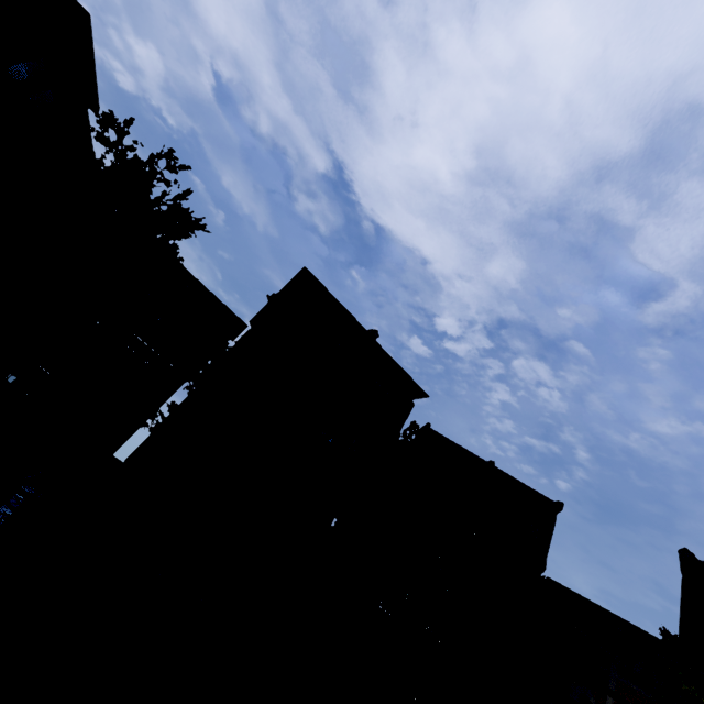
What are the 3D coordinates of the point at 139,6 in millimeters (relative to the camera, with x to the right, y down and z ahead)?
(-43613, -70885, 72125)

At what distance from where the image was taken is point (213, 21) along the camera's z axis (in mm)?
77438

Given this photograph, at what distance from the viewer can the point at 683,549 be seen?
861 inches

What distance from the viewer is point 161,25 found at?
74.6 m

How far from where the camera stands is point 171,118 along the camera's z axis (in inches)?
3120

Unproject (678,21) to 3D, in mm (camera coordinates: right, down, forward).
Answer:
(73893, -74890, 79750)

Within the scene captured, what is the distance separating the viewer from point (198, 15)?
76.3 m

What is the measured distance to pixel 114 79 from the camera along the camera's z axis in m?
73.7

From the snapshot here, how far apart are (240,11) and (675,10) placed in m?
97.8

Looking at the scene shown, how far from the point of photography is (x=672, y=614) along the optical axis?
76000 mm

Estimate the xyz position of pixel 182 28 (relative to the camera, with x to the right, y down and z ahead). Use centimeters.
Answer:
(-3669, -6994, 7600)

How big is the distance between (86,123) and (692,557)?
149 ft

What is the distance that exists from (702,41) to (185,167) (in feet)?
414

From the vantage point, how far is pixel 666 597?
77438 millimetres

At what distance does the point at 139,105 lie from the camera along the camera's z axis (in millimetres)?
76312

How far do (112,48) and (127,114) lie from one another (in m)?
11.8

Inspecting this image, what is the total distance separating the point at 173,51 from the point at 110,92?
16.4 m

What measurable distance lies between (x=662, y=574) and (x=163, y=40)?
527 ft
